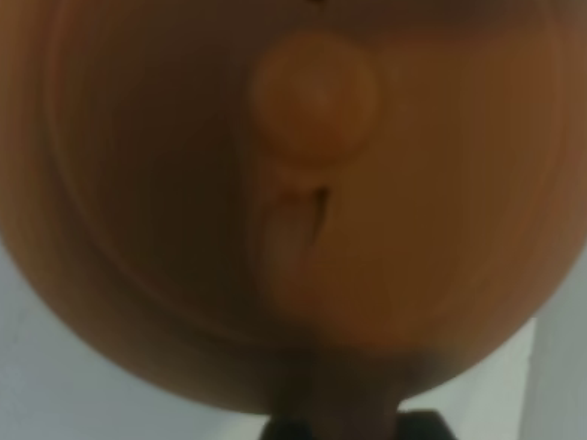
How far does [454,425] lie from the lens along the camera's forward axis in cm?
28.3

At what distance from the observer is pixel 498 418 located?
30.1 centimetres

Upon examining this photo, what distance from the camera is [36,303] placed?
6.81 inches

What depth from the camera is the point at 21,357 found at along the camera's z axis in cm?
17.4

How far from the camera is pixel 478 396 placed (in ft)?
0.946

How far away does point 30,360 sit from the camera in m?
0.176

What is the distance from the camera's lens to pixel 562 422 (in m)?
0.332

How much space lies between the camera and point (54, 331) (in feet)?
0.583

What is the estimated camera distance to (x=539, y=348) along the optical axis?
310mm
